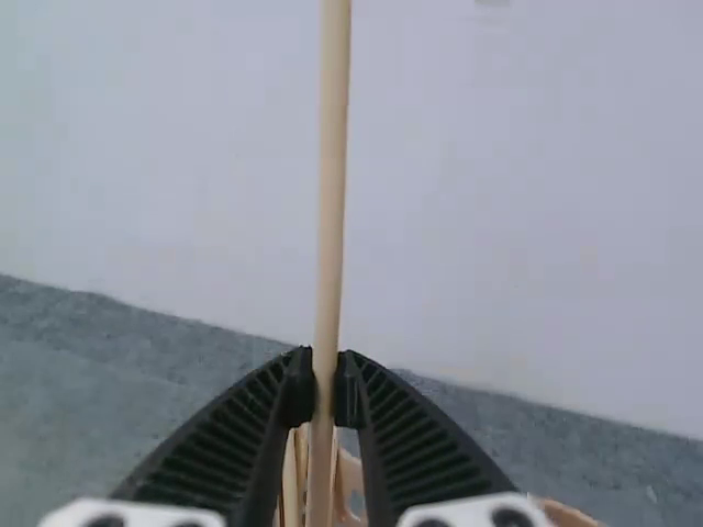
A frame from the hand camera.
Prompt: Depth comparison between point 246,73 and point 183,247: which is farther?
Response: Point 183,247.

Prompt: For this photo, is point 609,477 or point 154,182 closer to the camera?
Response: Point 609,477.

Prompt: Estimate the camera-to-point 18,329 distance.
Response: About 45.5 cm.

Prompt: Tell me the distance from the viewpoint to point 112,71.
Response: About 41.8 cm.

